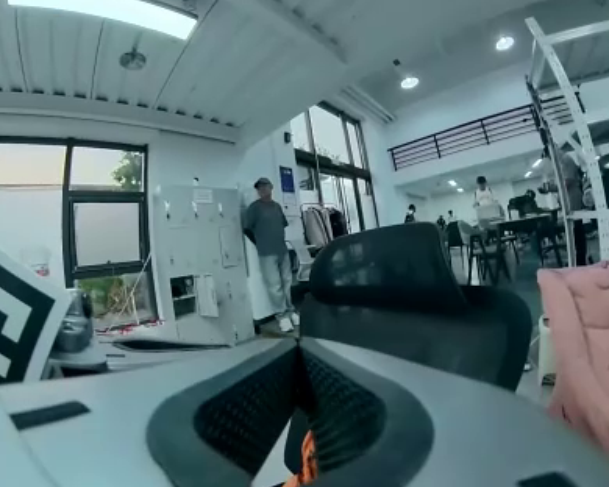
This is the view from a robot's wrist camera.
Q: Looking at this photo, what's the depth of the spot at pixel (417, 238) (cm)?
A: ~39.9 cm
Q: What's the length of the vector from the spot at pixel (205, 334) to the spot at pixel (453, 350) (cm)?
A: ~240.2 cm
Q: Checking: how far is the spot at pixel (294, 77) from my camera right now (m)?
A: ~2.197 m
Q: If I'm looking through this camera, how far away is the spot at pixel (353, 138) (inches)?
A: ~215.3 in
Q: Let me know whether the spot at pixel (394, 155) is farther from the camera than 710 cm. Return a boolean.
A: False
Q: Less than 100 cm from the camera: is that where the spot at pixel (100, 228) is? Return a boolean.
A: False
